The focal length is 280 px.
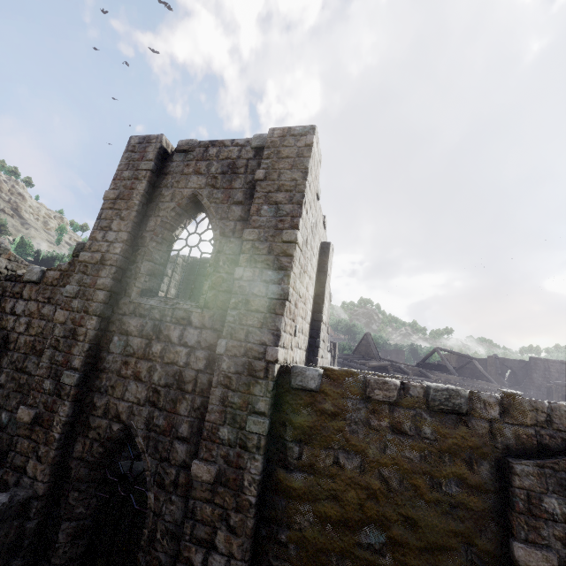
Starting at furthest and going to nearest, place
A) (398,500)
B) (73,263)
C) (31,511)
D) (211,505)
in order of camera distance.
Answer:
(73,263)
(31,511)
(211,505)
(398,500)

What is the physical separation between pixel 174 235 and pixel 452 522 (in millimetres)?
8640

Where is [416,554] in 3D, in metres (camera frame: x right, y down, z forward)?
(2.17, 4.40, 4.59)

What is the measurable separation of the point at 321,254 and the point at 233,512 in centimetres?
874

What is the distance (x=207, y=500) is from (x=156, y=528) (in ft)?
4.65

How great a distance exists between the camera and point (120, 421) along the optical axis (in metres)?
6.39

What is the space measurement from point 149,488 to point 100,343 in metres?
3.53

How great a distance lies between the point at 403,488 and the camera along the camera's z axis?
4898 mm

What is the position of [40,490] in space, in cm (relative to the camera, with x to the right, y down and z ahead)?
(-519, 443, 605)

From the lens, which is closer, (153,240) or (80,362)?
(80,362)

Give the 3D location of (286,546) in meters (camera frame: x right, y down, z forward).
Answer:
(0.06, 4.70, 5.04)

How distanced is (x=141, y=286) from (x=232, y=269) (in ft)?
8.51

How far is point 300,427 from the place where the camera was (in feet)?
18.2

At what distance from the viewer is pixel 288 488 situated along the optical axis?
5289 millimetres

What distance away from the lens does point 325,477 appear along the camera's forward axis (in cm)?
520

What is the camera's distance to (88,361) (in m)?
6.88

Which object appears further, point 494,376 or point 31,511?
point 494,376

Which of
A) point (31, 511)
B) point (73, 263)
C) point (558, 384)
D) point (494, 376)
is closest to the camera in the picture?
point (31, 511)

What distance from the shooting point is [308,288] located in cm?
967

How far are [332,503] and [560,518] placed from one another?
332 centimetres

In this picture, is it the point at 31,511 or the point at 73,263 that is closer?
the point at 31,511

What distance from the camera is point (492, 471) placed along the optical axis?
15.4 feet

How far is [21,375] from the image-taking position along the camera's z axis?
7488mm
